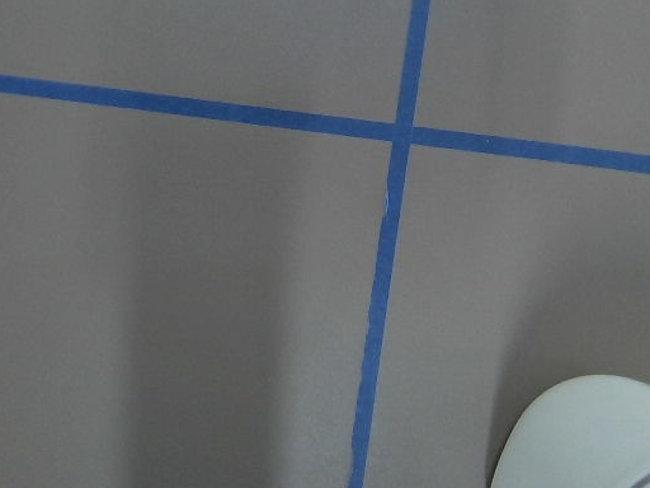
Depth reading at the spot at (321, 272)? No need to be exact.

Roughly 0.33 meters from the viewpoint.

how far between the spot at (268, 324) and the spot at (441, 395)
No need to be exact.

Close to 0.11 meters.

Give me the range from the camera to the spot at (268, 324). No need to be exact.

The spot at (268, 324) sits about 0.34 meters away.

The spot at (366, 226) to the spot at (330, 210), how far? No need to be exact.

Around 0.02 meters.

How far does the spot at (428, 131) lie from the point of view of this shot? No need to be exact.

Roughly 0.32 meters from the viewpoint.

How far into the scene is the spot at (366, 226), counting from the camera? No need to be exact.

0.33 meters.

